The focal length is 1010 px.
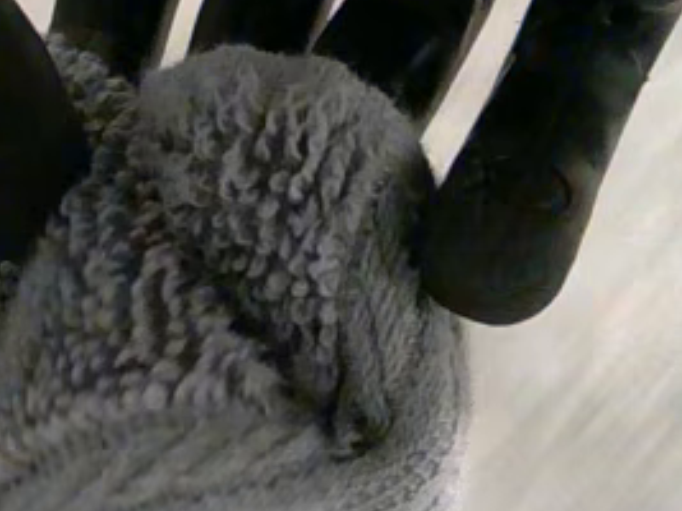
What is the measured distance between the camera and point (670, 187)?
552mm

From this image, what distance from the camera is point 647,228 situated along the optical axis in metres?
0.544

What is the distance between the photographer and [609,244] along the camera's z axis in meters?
0.542

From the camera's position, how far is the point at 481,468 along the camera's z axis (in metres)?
0.504

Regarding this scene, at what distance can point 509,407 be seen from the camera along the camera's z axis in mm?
514

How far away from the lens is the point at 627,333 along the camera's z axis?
527mm

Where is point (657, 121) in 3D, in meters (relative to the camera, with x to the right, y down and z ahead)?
(0.163, -0.069, 0.564)

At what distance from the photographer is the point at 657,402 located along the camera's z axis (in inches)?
20.28

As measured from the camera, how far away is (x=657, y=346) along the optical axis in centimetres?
52.4

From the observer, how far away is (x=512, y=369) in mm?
521
